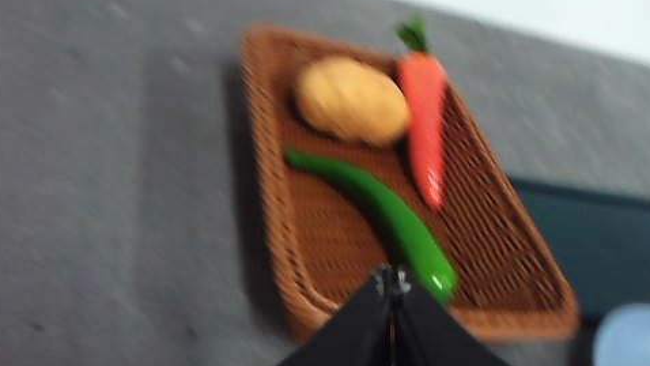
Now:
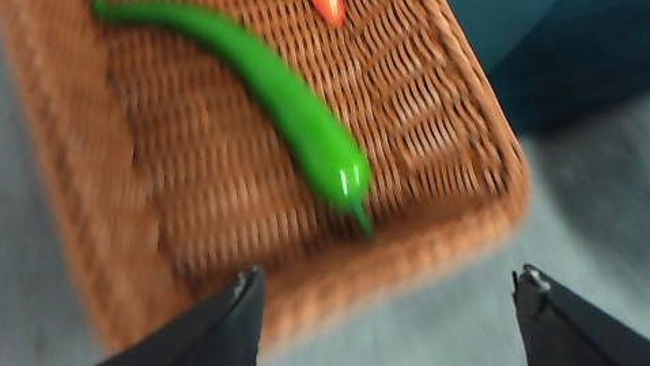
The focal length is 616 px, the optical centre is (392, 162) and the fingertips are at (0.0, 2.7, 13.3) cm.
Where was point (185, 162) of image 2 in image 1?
[326, 252]
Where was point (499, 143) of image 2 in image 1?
[555, 280]
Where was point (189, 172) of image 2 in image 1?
[328, 259]
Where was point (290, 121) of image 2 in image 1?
[403, 239]
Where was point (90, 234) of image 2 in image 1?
[291, 235]
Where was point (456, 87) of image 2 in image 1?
[523, 246]
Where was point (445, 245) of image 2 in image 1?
[515, 321]
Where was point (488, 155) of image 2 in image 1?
[546, 288]
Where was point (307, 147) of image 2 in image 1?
[413, 257]
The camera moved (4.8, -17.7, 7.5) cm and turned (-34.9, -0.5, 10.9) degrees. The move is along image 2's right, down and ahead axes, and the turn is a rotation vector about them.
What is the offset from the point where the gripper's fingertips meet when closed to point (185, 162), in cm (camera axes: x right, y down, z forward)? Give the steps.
In image 1: (326, 252)
Lens distortion: small
Corrected for the turn = (326, 252) rotated by (34.9, 0.5, -10.9) degrees = (306, -131)
Shift in y = -131 - 162 = -293 px
Pixels from centre = -131 - 162 = -293 px
Depth = (focal length * move down - pixels from centre * move ahead) / shift = (616 * (-17.7) - (-293) * 7.5) / (-293) = (-10903.2 - (-2197.5)) / (-293) = -8705.7 / (-293) = 29.7 cm
Right of the camera = (x - centre x) * depth / focal length = (185 - 392) * 29.7 / 616 = -10.0 cm
Down from the camera = (y - centre y) * depth / focal length = (162 - 162) * 29.7 / 616 = 0.0 cm
From the fingertips = (right, down, depth) - fingertips = (-10.0, 0.0, 29.7) - (0.0, 2.7, 13.3) = (-10.0, -2.7, 16.4) cm
Would the fingertips close on that exact spot? no
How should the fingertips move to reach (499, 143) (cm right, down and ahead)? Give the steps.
In image 1: (555, 280)
Lens distortion: small
Corrected for the turn = (555, 280) rotated by (34.9, 0.5, -10.9) degrees = (559, -150)
Shift in y = -150 - 143 = -293 px
Pixels from centre = -150 - 162 = -312 px
Depth = (focal length * move down - pixels from centre * move ahead) / shift = (616 * (-17.7) - (-312) * 7.5) / (-293) = (-10903.2 - (-2340)) / (-293) = -8563.2 / (-293) = 29.2 cm
Right of the camera = (x - centre x) * depth / focal length = (499 - 392) * 29.2 / 616 = 5.1 cm
Down from the camera = (y - centre y) * depth / focal length = (143 - 162) * 29.2 / 616 = -0.9 cm
From the fingertips = (right, down, depth) - fingertips = (5.1, -0.9, 29.2) - (0.0, 2.7, 13.3) = (5.1, -3.6, 15.9) cm
Would the fingertips close on that exact spot? no
